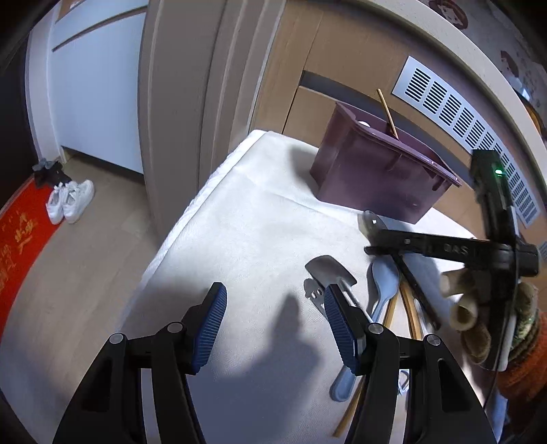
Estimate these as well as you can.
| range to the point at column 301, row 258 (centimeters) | 17.5 |
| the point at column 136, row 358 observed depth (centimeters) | 5.8 |
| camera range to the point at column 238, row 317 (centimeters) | 12.9 |
